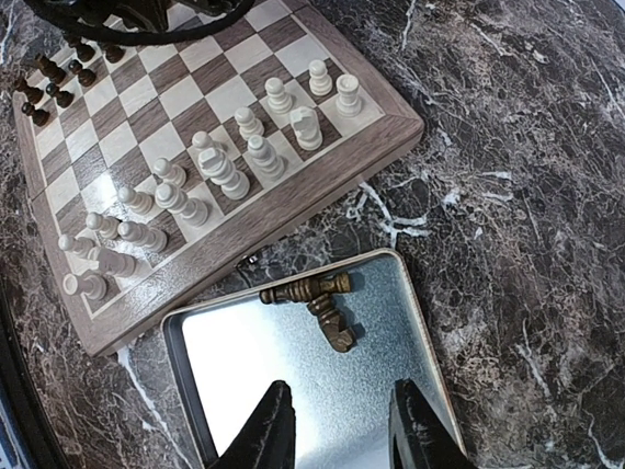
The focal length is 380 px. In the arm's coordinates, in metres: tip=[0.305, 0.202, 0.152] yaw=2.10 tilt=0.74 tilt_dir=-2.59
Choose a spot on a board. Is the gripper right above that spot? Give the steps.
Board: pixel (165, 93)
Going straight down, the gripper lands at: (347, 353)
Error right in the picture ≈ -0.139 m
Error up in the picture ≈ 0.182 m
Picture right, in the arm's axes = (cos(yaw), sin(yaw)) = (cos(2.10), sin(2.10)) = (-0.505, 0.863)
Picture up, in the arm's axes = (-sin(yaw), cos(yaw)) = (-0.863, -0.505)
Move = error right · picture right + error up · picture up = -0.139 · (-0.505, 0.863) + 0.182 · (-0.863, -0.505) = (-0.087, -0.212) m
Goal = tip + move = (0.305, 0.202) + (-0.087, -0.212) = (0.218, -0.010) m
Length of the move = √((-0.087)² + (-0.212)²) = 0.229 m
Lined up (within 0.02 m)? 0.229 ≥ 0.02, so no
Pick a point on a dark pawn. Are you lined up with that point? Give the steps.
Dark pawn: pixel (64, 99)
Going straight down, the gripper lands at: (347, 353)
Error right in the picture ≈ -0.245 m
Error up in the picture ≈ 0.187 m
Picture right, in the arm's axes = (cos(yaw), sin(yaw)) = (cos(2.10), sin(2.10)) = (-0.505, 0.863)
Picture up, in the arm's axes = (-sin(yaw), cos(yaw)) = (-0.863, -0.505)
Move = error right · picture right + error up · picture up = -0.245 · (-0.505, 0.863) + 0.187 · (-0.863, -0.505) = (-0.038, -0.306) m
Goal = tip + move = (0.305, 0.202) + (-0.038, -0.306) = (0.267, -0.104) m
Length of the move = √((-0.038)² + (-0.306)²) = 0.308 m
Lined up (within 0.02 m)? 0.308 ≥ 0.02, so no
